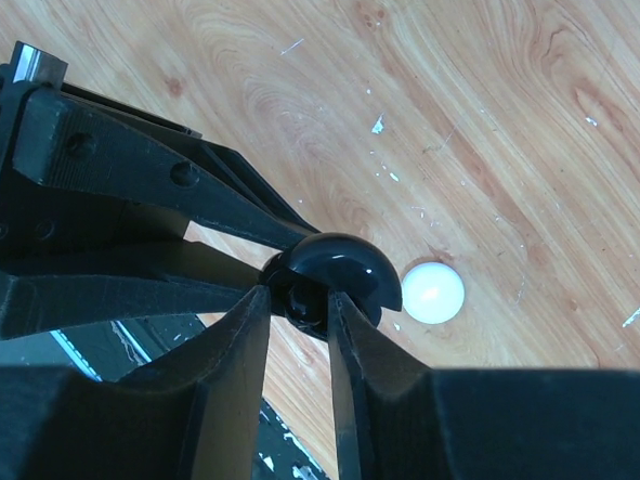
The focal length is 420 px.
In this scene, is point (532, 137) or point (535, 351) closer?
point (532, 137)

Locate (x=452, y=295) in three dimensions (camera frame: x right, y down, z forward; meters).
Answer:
(0.103, 0.043, 0.329)

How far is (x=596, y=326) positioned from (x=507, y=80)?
0.208 metres

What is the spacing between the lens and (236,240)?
0.364m

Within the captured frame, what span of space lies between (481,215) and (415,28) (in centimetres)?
15.3

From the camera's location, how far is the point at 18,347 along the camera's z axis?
402 mm

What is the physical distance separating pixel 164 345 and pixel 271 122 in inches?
8.75

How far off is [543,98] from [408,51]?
0.108 meters

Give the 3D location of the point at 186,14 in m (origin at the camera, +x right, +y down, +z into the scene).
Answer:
(-0.109, -0.185, 0.343)

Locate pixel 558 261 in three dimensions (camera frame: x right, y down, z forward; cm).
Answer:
(18.9, 1.7, 33.4)

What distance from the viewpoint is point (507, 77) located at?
320 millimetres

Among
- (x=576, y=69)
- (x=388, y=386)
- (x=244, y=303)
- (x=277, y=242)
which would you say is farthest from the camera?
(x=576, y=69)

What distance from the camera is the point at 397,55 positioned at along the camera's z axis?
328mm

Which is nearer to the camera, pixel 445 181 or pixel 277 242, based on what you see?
pixel 277 242

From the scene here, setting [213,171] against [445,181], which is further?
[445,181]

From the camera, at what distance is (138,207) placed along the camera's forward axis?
15.8cm

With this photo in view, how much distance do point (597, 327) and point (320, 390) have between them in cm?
23.5

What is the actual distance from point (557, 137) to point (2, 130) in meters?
0.344

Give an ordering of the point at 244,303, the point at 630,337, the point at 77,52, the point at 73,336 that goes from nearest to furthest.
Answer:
the point at 244,303
the point at 630,337
the point at 77,52
the point at 73,336

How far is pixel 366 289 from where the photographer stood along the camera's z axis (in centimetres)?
14.1

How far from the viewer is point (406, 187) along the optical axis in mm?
341

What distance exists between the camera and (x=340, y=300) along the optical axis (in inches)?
5.12

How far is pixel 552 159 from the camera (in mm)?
324
